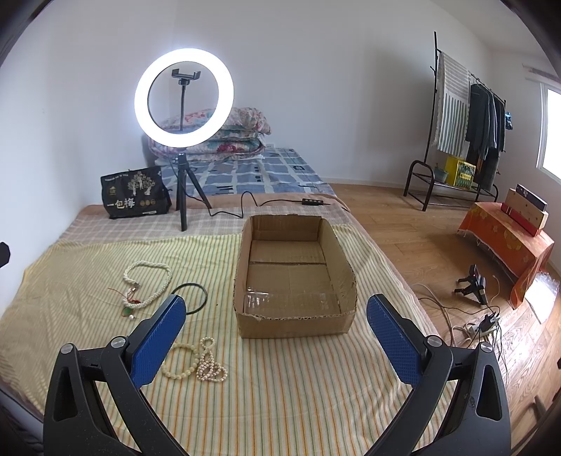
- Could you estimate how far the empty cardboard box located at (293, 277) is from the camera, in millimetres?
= 387
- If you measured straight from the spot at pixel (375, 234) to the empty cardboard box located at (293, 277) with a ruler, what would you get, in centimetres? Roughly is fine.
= 95
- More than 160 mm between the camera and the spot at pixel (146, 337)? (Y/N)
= N.
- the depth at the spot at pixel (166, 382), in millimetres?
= 205
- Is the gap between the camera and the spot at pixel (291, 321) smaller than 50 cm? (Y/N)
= Y.
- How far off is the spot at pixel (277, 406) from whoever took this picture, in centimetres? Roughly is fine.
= 20
